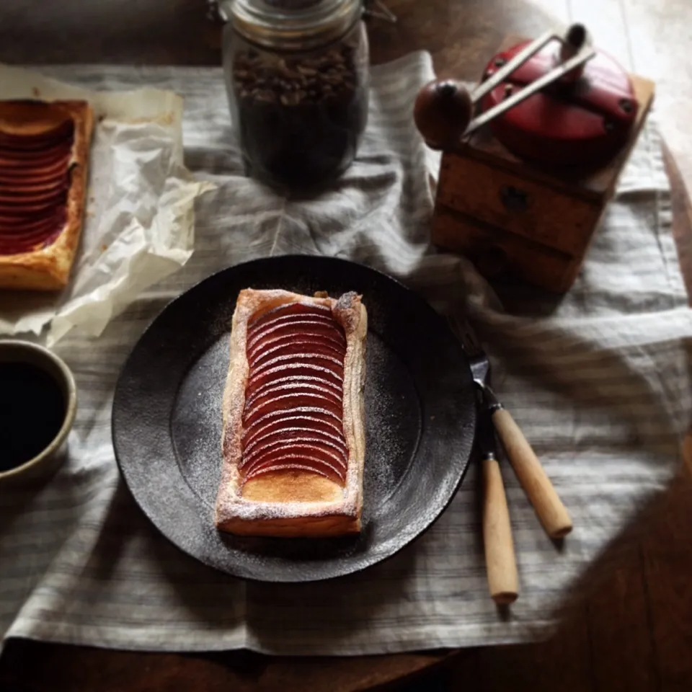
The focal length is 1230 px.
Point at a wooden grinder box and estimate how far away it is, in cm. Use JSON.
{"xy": [525, 206], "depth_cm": 82.1}
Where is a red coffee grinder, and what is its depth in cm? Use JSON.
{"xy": [530, 154], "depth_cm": 78.8}
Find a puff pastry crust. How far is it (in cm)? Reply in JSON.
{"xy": [295, 479], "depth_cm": 73.6}
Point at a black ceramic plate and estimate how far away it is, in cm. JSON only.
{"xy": [393, 420], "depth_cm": 79.2}
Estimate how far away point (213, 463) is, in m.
0.776
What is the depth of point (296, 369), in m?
0.769
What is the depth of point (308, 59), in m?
0.864
